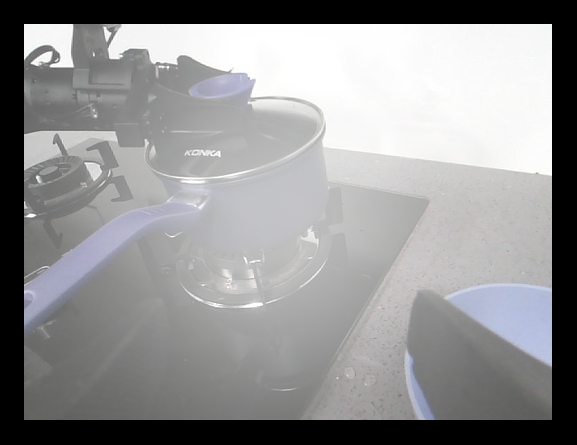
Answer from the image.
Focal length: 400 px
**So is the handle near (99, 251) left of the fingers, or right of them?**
left

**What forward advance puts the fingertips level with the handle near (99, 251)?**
approximately 14.1 centimetres

